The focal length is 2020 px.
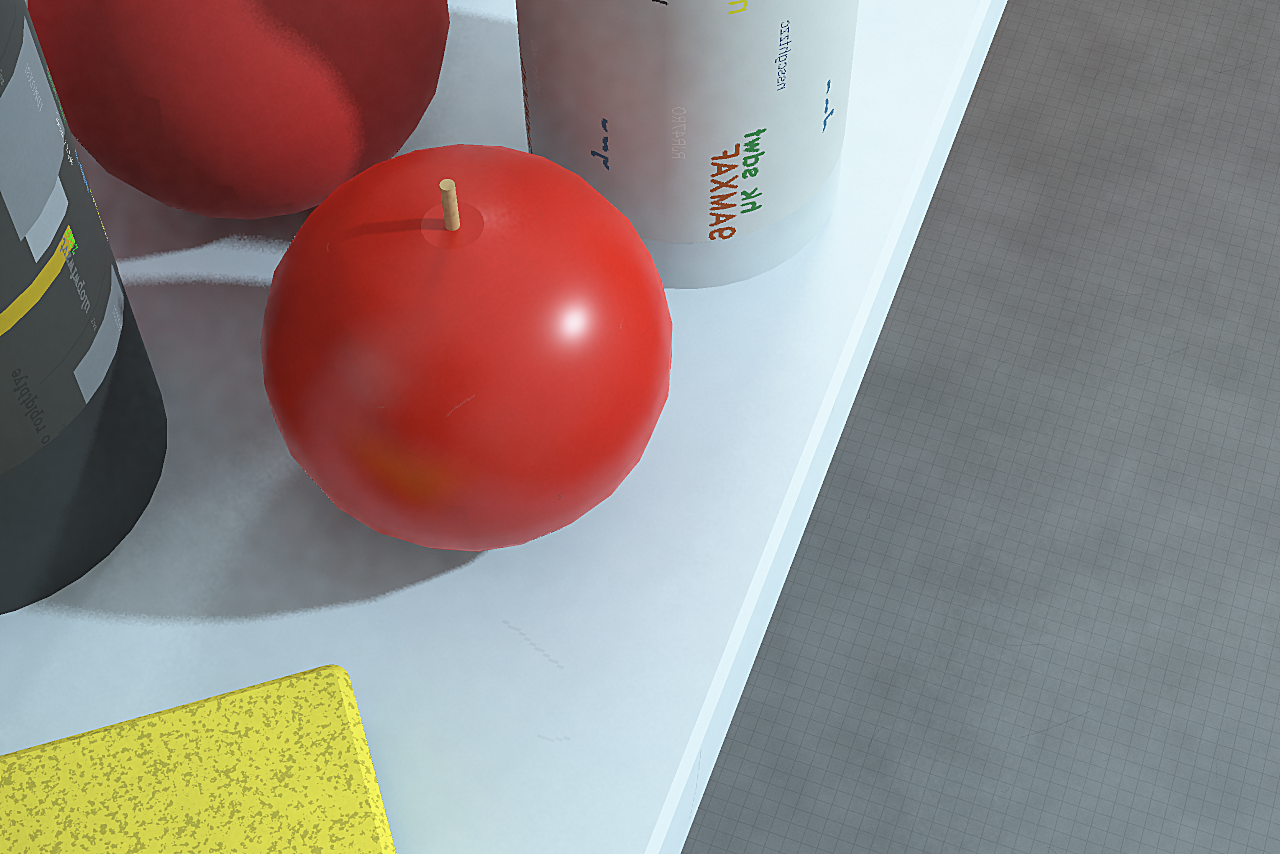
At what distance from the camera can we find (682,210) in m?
0.399

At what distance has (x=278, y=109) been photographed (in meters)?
0.381

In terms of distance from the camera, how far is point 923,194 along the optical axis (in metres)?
0.451

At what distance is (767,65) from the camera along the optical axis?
37.1 centimetres

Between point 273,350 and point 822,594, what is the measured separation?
1.004 metres

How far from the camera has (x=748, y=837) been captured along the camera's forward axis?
4.045ft

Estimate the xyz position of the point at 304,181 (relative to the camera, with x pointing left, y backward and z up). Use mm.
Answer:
(66, -398, 48)

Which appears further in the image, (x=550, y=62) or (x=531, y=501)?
(x=550, y=62)

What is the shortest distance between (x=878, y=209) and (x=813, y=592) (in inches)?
36.01

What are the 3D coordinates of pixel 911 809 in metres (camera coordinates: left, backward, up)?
(-0.167, -1.242, -0.235)

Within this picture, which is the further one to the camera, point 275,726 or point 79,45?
point 79,45

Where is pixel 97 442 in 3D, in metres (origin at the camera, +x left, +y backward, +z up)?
(0.098, -0.363, -0.003)

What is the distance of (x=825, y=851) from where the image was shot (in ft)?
4.026

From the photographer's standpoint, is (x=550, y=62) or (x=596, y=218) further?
(x=550, y=62)

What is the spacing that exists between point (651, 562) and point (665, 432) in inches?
1.18

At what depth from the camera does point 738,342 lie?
0.412 metres

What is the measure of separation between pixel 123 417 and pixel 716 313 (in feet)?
0.398

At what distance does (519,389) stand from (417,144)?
0.126 meters

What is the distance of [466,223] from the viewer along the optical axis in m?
0.340

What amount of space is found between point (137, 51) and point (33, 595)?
0.103 meters

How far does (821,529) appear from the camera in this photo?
1.359 metres
